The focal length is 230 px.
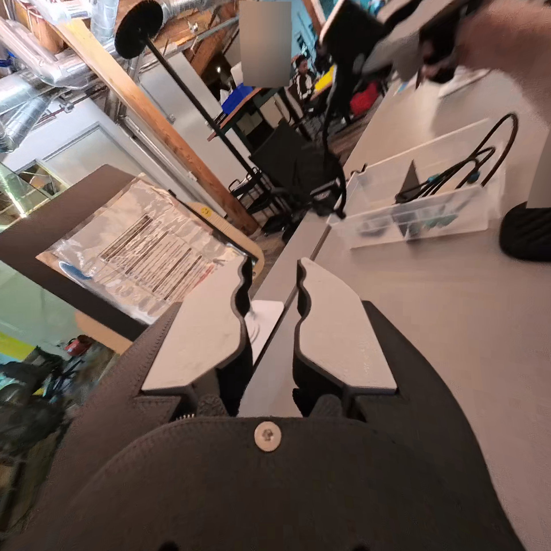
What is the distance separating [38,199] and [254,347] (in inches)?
183.65

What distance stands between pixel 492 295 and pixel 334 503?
413mm

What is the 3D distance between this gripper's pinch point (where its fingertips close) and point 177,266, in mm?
388

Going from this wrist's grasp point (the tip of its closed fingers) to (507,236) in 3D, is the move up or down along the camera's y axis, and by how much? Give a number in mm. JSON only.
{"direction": "up", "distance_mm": 50}

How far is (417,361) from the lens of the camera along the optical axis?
0.229 feet

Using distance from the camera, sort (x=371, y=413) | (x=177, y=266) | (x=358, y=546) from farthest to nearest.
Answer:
(x=177, y=266), (x=371, y=413), (x=358, y=546)

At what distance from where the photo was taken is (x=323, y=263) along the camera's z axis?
630mm

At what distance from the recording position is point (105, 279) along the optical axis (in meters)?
0.417

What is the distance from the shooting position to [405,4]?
0.246 metres

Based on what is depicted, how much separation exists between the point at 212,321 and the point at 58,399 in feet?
18.096

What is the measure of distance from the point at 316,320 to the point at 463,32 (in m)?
0.372

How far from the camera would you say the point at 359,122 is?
150.36 inches

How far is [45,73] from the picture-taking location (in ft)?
7.190

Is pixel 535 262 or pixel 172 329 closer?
pixel 172 329

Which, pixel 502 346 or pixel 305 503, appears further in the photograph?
pixel 502 346

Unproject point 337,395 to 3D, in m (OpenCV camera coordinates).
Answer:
(0.017, 0.033, 0.064)

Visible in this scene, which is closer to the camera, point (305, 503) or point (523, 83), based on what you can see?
point (305, 503)

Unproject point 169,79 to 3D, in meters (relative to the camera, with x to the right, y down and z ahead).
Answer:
(-2.109, -3.907, 4.597)

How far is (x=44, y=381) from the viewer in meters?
4.169

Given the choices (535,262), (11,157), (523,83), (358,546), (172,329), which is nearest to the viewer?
(358,546)

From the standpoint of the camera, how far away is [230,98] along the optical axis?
2115 millimetres

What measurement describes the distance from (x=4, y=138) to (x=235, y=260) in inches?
144.95

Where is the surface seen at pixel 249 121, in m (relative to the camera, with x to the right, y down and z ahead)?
(-0.310, -1.815, 2.731)

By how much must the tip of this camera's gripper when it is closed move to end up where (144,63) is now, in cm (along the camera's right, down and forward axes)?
(-224.9, -362.9, 382.5)

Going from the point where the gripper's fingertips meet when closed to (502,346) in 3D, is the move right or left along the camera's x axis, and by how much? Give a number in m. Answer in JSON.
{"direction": "right", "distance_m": 0.280}

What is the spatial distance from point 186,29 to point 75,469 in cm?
628.2

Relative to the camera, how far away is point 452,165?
508mm
